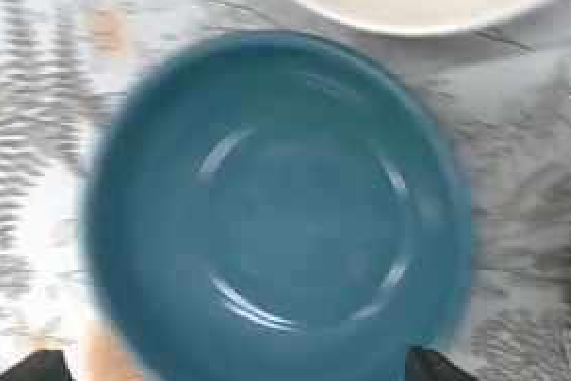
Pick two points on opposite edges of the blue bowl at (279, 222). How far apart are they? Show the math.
Actual size ≈ 11.3 cm
Edge pixels: (143, 368), (412, 98)
Size in pixels = sqrt((412 - 143)^2 + (368 - 98)^2) = 381 px
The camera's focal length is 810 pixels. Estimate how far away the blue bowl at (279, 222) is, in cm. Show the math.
Depth = focal length * actual size / size in pixels = 810 * 11.3 / 381 = 24.0 cm
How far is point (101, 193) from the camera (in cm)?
24.4
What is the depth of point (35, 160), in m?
0.296
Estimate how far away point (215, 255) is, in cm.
26.8
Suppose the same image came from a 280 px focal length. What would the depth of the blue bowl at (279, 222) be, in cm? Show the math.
Depth = focal length * actual size / size in pixels = 280 * 11.3 / 381 = 8.3 cm
